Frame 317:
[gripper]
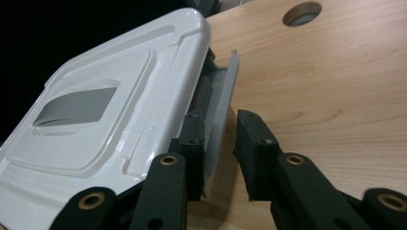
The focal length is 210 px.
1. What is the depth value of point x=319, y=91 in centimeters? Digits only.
21.1
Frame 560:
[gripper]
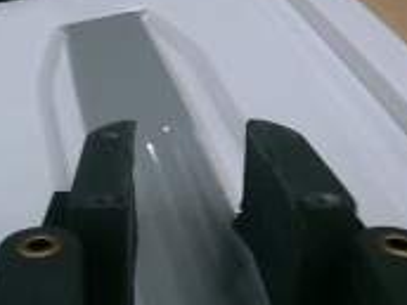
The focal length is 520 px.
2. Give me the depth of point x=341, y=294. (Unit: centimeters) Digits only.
7.6
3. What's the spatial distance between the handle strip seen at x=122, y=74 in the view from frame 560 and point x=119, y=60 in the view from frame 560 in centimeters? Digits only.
0.8
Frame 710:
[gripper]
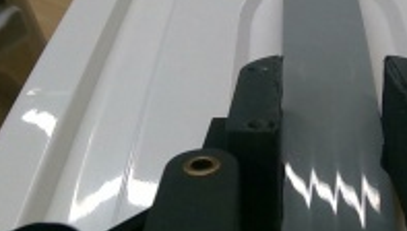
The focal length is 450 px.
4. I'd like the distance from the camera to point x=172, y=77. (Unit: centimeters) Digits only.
14.5
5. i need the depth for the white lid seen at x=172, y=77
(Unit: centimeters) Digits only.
14.5
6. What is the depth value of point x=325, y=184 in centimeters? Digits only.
9.0
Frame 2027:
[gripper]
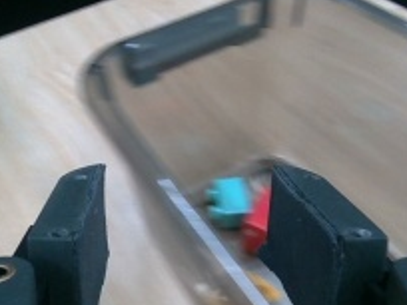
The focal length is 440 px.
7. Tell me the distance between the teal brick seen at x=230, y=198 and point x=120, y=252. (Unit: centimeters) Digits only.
8.2
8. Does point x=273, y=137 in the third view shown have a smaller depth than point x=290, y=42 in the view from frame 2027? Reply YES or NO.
YES
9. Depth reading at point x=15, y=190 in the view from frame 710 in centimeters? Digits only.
11.3
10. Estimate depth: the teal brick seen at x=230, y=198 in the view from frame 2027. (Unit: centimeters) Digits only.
29.4
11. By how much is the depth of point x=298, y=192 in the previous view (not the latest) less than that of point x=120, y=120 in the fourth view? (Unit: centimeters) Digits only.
9.6
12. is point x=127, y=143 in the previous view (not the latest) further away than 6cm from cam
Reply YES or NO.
YES
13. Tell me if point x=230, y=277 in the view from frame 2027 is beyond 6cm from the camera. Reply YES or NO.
YES
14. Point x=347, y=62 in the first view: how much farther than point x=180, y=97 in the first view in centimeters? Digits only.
10.7
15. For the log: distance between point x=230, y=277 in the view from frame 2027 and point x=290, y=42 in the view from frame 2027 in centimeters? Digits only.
18.8
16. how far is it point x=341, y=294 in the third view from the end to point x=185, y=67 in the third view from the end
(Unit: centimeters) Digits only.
11.6
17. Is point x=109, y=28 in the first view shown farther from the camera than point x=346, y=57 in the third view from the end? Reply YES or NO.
YES
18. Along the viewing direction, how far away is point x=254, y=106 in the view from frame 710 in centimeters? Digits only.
7.9
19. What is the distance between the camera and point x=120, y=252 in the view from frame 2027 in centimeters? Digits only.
28.6
